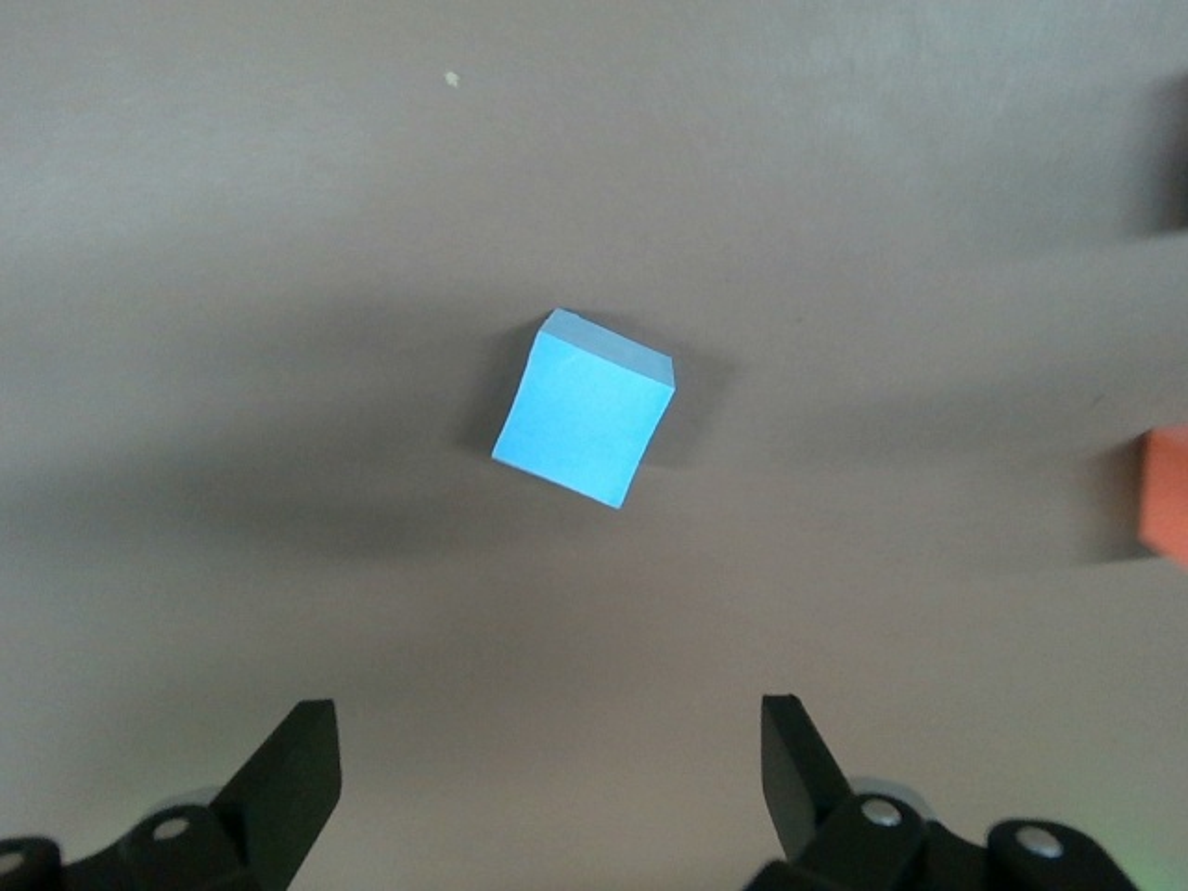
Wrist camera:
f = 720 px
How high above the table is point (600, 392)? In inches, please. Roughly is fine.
Its height is 3 inches.
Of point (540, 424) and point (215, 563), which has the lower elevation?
Point (215, 563) is lower.
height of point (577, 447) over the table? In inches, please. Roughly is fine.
Its height is 3 inches.
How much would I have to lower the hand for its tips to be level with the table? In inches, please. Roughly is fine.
I'd estimate 9 inches.
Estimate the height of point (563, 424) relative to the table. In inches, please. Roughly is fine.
Its height is 3 inches.
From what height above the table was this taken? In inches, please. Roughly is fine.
It's 14 inches up.
